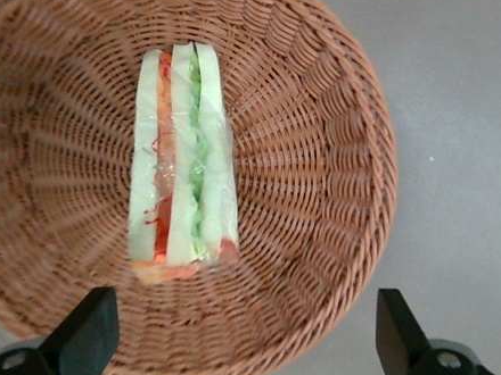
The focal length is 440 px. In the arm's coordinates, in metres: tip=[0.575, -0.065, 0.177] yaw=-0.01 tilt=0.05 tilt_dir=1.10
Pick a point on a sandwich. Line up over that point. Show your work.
Sandwich: pixel (180, 165)
Spot straight below the gripper: (260, 201)
Offset right in the picture ≈ -0.038 m
Offset up in the picture ≈ 0.039 m
Picture right, in the arm's axes = (cos(yaw), sin(yaw)) = (cos(-0.01), sin(-0.01)) = (1.000, -0.010)
Picture up, in the arm's axes = (-sin(yaw), cos(yaw)) = (0.010, 1.000)
Move = offset right · picture right + offset up · picture up = -0.038 · (1.000, -0.010) + 0.039 · (0.010, 1.000) = (-0.038, 0.039) m
New position = tip + move = (0.575, -0.065) + (-0.038, 0.039) = (0.537, -0.026) m
Length of the move = √((-0.038)² + 0.039²) = 0.054 m
Lined up before moving (within 0.02 m)? 0.054 ≥ 0.02, so no
